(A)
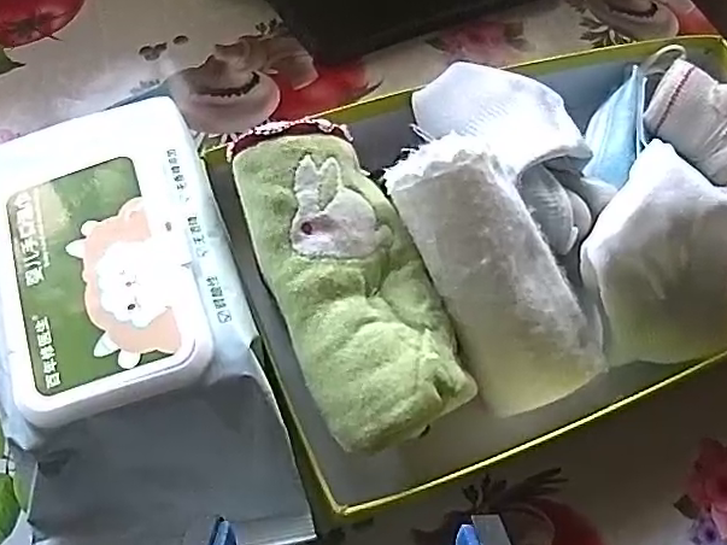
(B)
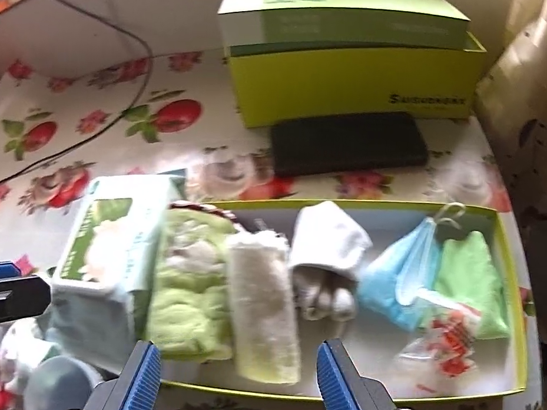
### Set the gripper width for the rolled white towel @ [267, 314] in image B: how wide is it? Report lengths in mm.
Roughly 44mm.

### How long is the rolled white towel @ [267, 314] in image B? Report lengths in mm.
That's around 104mm.

